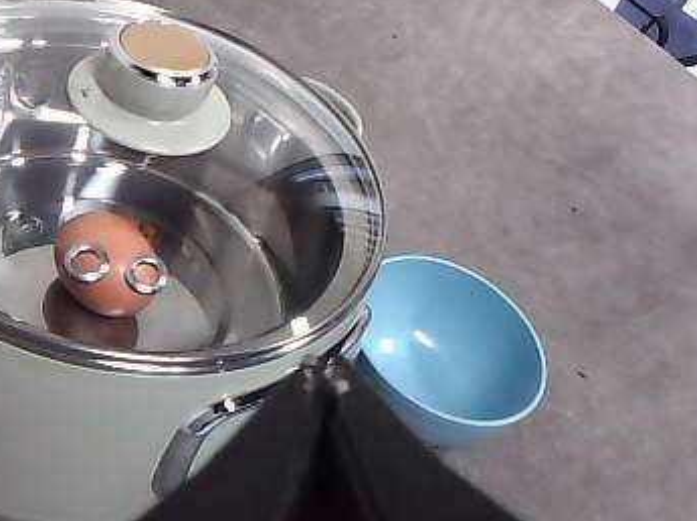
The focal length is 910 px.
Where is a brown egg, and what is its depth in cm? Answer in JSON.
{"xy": [110, 265], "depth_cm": 41.7}
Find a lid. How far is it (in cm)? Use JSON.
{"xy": [15, 114], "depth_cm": 45.4}
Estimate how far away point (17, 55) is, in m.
0.445
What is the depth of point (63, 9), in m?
0.463
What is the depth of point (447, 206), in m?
0.692
